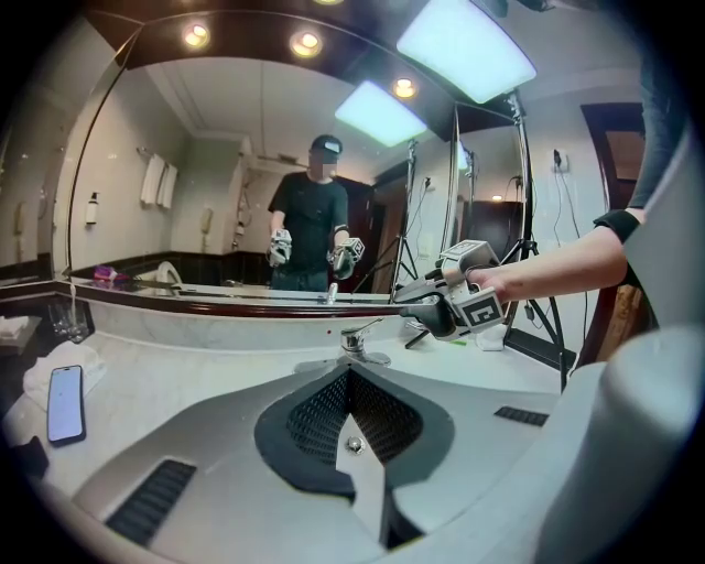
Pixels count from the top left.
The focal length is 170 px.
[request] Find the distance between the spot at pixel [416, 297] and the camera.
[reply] About 285mm.
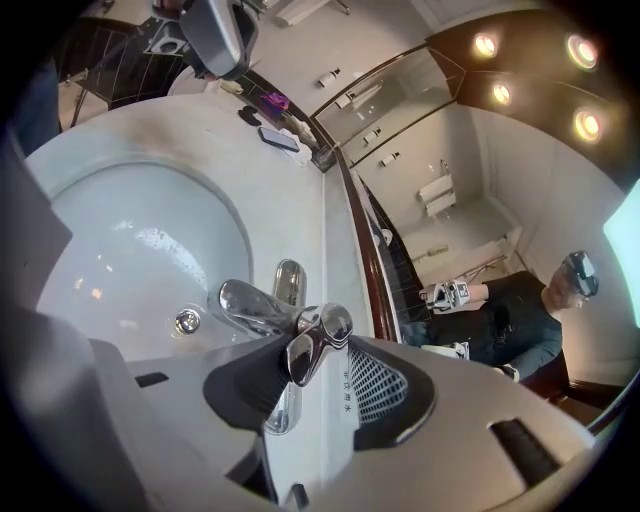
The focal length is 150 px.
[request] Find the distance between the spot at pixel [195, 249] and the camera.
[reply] About 174mm.
